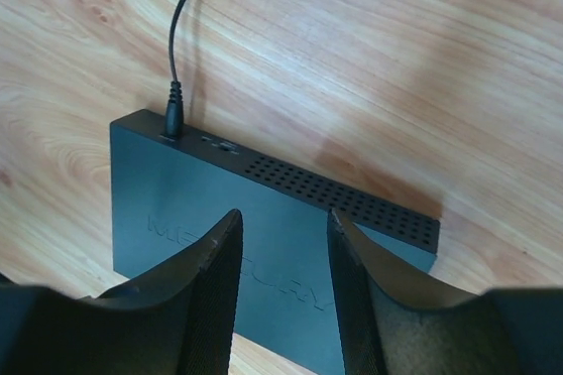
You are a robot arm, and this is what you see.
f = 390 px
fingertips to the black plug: 7.6 cm
